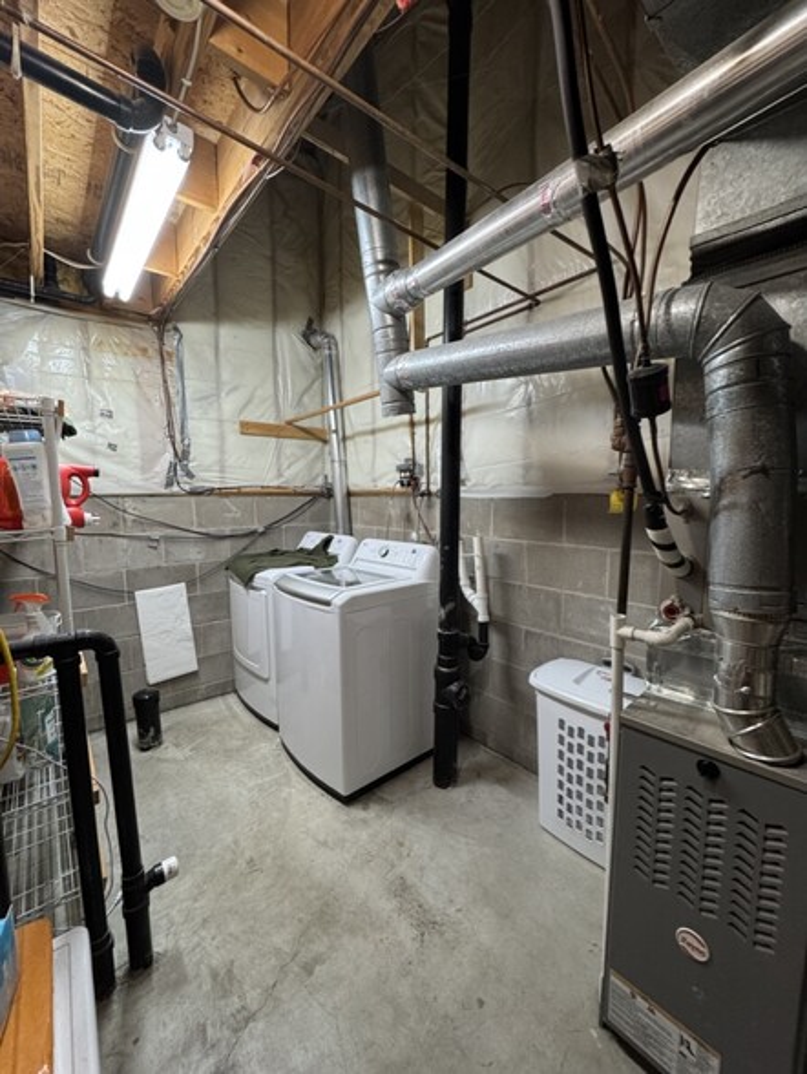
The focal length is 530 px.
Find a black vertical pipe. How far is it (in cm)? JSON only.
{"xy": [83, 819], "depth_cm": 126.2}
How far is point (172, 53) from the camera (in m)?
1.428
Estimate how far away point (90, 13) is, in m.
1.452
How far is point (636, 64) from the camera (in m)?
1.606
